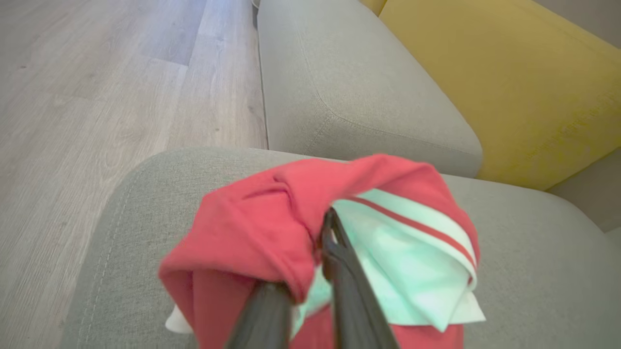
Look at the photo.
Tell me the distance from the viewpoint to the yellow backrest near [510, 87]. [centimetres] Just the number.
67.4
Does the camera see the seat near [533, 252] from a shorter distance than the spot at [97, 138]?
yep
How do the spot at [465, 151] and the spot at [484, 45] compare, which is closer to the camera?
spot at [465, 151]
